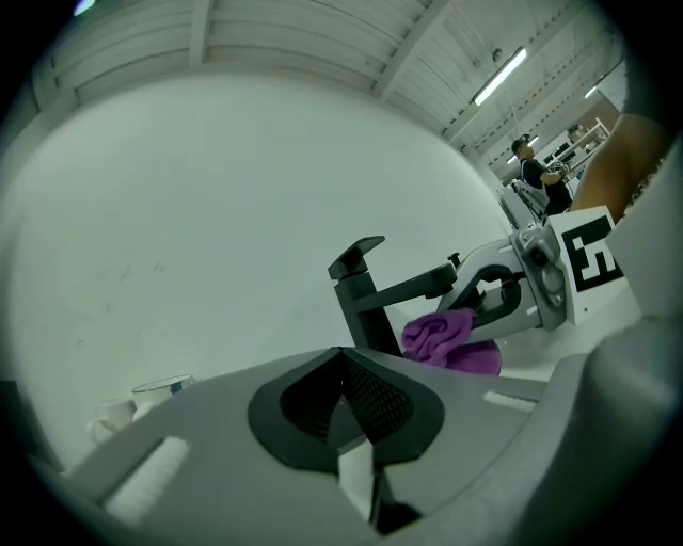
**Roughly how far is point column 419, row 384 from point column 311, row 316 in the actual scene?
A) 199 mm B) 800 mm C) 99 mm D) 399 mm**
A)

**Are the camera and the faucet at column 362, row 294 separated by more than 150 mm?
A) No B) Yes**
B)

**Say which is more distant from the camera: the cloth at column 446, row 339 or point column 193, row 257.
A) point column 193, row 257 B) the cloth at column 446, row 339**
A)

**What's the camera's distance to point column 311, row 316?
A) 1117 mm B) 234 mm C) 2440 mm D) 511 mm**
B)

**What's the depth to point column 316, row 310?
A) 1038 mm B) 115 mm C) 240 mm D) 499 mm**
C)

